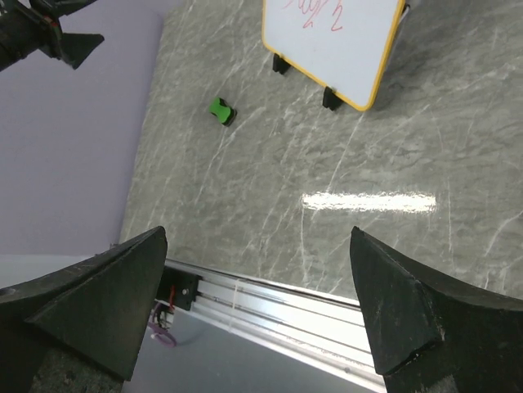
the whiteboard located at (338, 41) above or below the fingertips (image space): above
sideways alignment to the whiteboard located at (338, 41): right: 10 centimeters
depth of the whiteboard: 44 centimeters
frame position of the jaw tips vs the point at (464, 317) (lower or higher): higher
